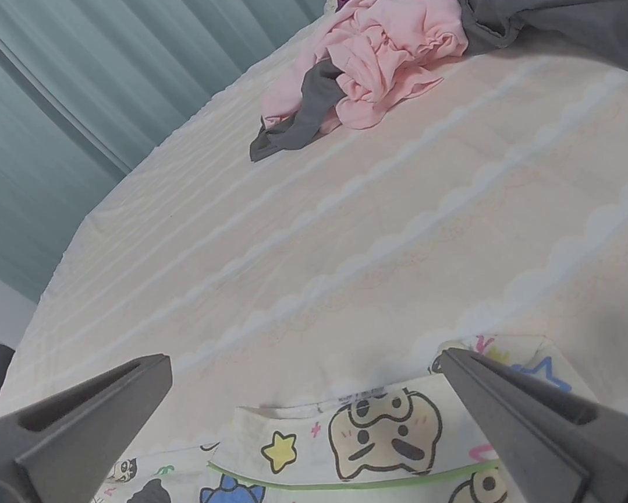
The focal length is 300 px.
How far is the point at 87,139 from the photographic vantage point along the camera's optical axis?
1255mm

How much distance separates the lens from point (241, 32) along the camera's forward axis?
1.143 metres

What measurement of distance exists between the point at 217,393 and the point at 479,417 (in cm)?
19.2

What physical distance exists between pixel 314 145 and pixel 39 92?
1669 mm

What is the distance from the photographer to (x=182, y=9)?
1007 mm

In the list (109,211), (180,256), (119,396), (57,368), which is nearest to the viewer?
(119,396)

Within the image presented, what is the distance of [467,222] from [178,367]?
26.3 cm

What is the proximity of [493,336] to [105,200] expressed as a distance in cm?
154.1

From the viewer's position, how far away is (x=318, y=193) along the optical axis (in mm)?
286

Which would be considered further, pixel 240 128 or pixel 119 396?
pixel 240 128

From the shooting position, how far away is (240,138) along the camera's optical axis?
524 mm

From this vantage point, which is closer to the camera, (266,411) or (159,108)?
(266,411)

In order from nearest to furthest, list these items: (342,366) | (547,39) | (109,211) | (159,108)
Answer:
(342,366) → (547,39) → (109,211) → (159,108)

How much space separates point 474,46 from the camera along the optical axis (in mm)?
256

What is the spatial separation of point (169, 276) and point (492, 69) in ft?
1.441

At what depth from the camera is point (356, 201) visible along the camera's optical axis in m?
0.249

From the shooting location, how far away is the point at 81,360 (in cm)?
38.3

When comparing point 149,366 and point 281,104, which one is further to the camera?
point 281,104

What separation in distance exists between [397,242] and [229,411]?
16.7cm

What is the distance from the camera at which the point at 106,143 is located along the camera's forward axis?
130.9 centimetres

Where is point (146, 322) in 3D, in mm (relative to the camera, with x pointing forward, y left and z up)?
(332, 199, -90)

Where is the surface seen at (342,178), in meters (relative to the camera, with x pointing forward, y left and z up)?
(0.278, -0.027, 0.068)

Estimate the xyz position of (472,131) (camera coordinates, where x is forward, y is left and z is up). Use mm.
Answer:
(216, -130, 93)
